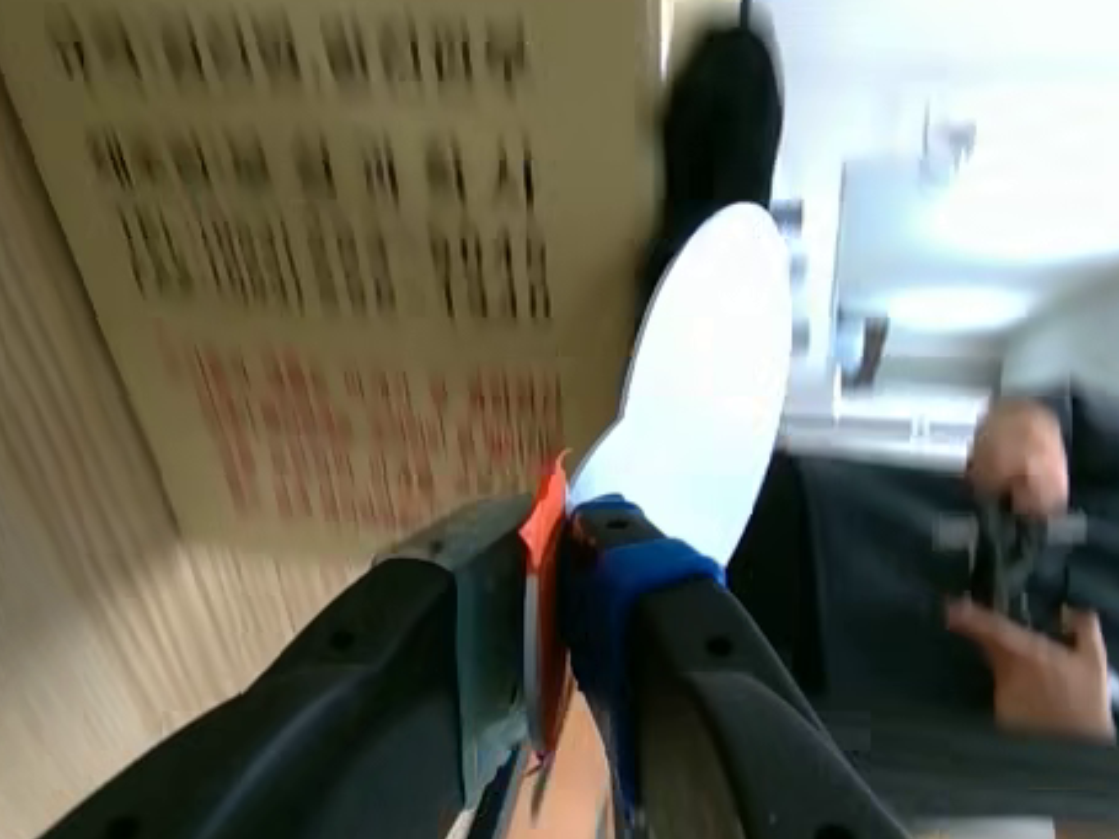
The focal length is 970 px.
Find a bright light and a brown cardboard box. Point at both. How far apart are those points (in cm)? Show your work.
Bright light: pixel (925, 311), depth ~ 323.2 cm
Brown cardboard box: pixel (347, 163), depth ~ 13.6 cm
Gap in the image plane ~ 115.2 cm
Depth gap = 323.2 - 13.6 = 309.6 cm
Total distance = sqrt(gap in the image plane**2 + depth gap**2) = sqrt(115.2**2 + 309.6**2) = 330.3 cm
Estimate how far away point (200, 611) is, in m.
0.207
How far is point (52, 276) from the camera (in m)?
0.157
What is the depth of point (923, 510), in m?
1.012
